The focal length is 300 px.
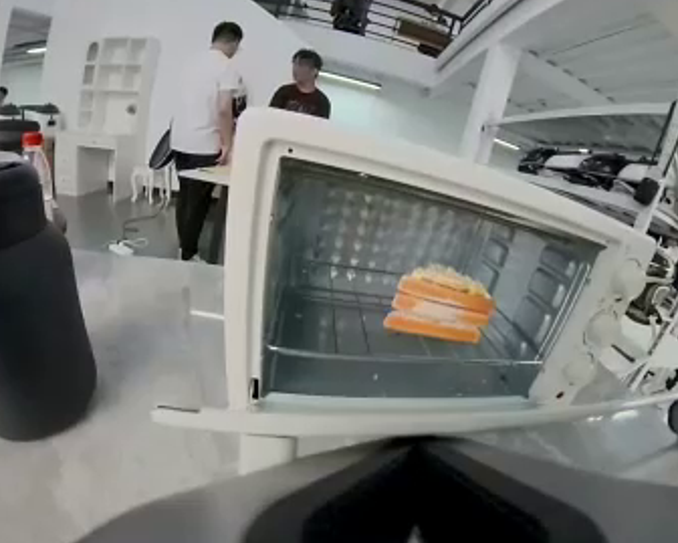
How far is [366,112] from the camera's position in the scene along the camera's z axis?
4.759 meters

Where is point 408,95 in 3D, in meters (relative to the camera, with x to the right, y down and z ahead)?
(1.060, -2.978, 4.628)

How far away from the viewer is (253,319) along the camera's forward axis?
0.235 m

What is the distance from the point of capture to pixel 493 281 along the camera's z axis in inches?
16.92

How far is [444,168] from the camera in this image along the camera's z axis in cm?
19.2

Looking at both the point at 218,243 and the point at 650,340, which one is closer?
the point at 650,340

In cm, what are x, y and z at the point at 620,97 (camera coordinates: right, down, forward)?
(321.0, -219.3, 236.4)

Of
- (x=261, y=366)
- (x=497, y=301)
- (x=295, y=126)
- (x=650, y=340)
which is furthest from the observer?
(x=650, y=340)

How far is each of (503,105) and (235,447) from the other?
3.165m

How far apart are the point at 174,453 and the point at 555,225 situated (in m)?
0.388

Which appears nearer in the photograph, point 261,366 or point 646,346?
point 261,366

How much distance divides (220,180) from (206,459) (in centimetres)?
140.1

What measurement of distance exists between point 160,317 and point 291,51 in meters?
3.589

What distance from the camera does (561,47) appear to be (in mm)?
2082

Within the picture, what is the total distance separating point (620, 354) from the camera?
116.9cm

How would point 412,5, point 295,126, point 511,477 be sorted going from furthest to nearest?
point 412,5, point 295,126, point 511,477

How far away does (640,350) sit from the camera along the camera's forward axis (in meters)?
1.093

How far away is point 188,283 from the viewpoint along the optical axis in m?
0.517

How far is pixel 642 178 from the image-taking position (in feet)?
2.496

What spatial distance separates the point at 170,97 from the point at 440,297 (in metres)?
3.668

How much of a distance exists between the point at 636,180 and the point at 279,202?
1386 mm

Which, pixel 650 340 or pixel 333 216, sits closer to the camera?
pixel 333 216

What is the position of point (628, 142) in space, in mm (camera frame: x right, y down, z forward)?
(1697, -836, 1239)
